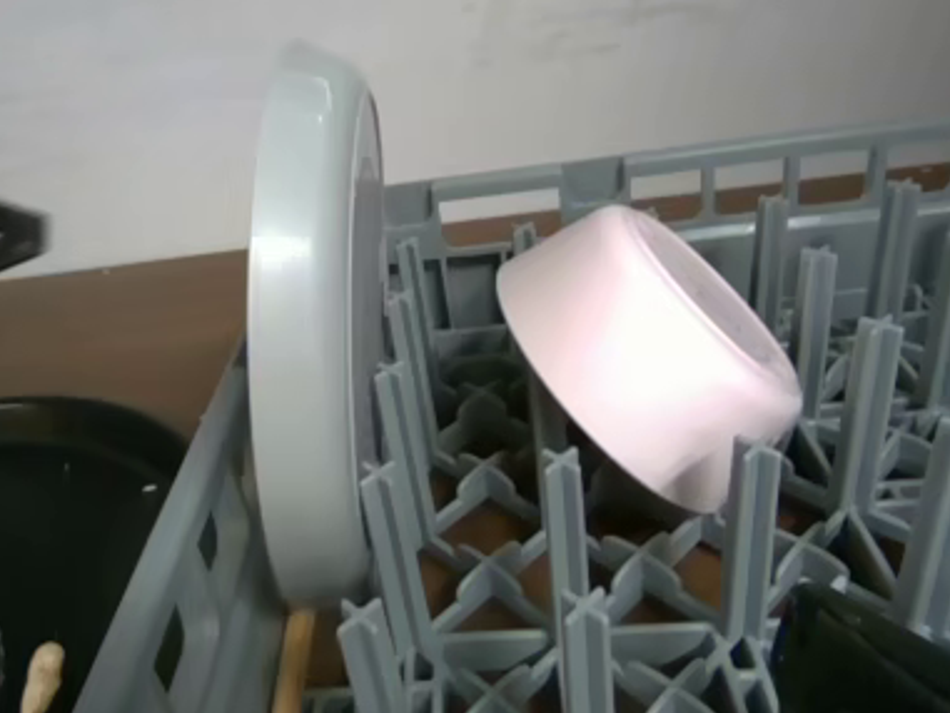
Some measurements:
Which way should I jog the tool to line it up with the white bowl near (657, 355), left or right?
right

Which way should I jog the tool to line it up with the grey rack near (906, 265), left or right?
right

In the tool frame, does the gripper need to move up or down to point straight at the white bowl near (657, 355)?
down

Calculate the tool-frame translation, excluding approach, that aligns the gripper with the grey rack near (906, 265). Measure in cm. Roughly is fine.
right by 25 cm and down by 6 cm

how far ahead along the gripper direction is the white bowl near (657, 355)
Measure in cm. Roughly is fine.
16 cm

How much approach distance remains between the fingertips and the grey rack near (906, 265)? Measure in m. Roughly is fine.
0.28 m

